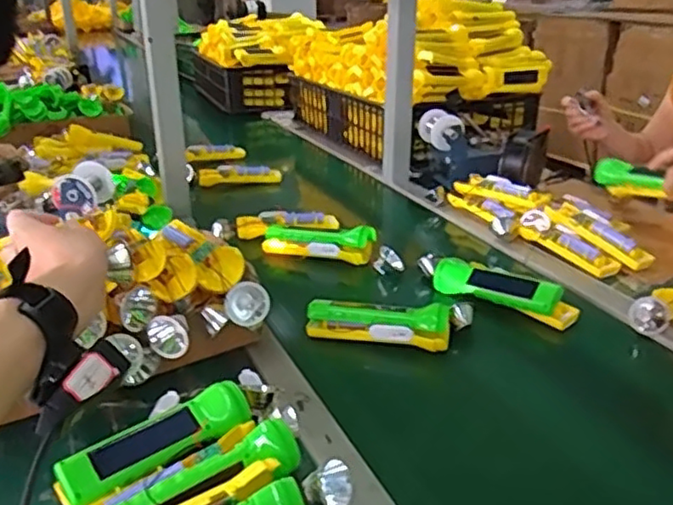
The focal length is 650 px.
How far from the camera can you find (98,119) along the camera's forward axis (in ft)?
4.846

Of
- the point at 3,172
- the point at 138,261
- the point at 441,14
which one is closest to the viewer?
the point at 138,261

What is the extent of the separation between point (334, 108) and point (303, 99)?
0.188m

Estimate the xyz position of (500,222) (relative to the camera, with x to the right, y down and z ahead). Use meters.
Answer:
(0.255, -0.047, 1.018)

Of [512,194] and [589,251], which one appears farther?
[512,194]

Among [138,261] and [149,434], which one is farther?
[138,261]

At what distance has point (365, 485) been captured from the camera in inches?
21.80

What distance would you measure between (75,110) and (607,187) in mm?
1136

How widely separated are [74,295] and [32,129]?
1111 millimetres

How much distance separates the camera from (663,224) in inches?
42.53

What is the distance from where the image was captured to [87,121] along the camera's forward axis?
4.812 ft

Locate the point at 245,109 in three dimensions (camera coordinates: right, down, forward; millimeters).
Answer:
(-264, -414, 1854)

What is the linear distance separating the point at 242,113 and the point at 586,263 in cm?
119.1

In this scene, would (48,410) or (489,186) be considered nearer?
(48,410)

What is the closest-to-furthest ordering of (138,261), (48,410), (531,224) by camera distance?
(48,410), (138,261), (531,224)

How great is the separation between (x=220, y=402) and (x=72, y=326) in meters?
0.189

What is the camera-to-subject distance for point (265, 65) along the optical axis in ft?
6.001

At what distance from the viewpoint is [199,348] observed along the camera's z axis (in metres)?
0.699

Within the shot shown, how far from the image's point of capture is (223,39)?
1825 millimetres

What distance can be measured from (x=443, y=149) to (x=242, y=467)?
0.833m

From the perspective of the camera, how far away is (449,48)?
1408 mm

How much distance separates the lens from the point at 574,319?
79.7 centimetres

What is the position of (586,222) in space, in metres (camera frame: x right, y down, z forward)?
(0.369, -0.045, 0.965)
